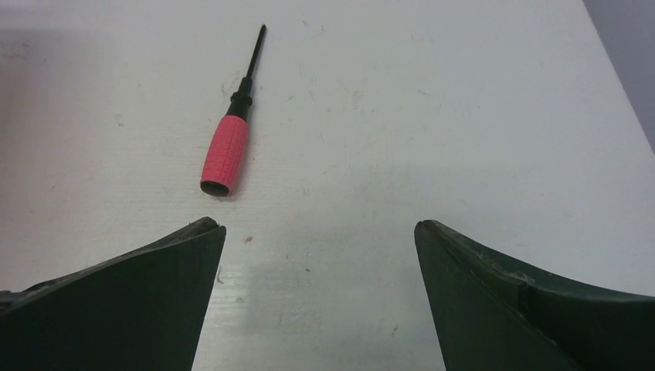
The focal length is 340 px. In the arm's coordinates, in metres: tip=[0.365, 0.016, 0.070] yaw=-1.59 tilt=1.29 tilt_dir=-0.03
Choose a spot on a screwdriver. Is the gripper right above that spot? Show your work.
Screwdriver: pixel (222, 160)
Where the gripper would land: (314, 258)
Gap right in the image ≈ -0.060 m
Gap up in the image ≈ 0.058 m
Image right, in the arm's axes = (cos(yaw), sin(yaw)) = (cos(-1.59), sin(-1.59)) = (-0.019, -1.000)
Image up, in the arm's axes = (-sin(yaw), cos(yaw)) = (1.000, -0.019)
Move = gap right × image right + gap up × image up = -0.060 × (-0.019, -1.000) + 0.058 × (1.000, -0.019) = (0.059, 0.059) m
New position = tip + move = (0.365, 0.016) + (0.059, 0.059) = (0.424, 0.075) m
Distance to move = √(0.059² + 0.059²) = 0.083 m
Lined up (within 0.02 m)? 0.083 ≥ 0.02, so no
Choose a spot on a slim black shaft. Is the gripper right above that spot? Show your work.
Slim black shaft: pixel (263, 30)
Where the gripper would land: (314, 258)
Gap right in the image ≈ -0.047 m
Gap up in the image ≈ 0.191 m
Image right, in the arm's axes = (cos(yaw), sin(yaw)) = (cos(-1.59), sin(-1.59)) = (-0.019, -1.000)
Image up, in the arm's axes = (-sin(yaw), cos(yaw)) = (1.000, -0.019)
Move = gap right × image right + gap up × image up = -0.047 × (-0.019, -1.000) + 0.191 × (1.000, -0.019) = (0.192, 0.043) m
New position = tip + move = (0.365, 0.016) + (0.192, 0.043) = (0.557, 0.059) m
Distance to move = √(0.192² + 0.043²) = 0.197 m
Lined up (within 0.02 m)? 0.197 ≥ 0.02, so no
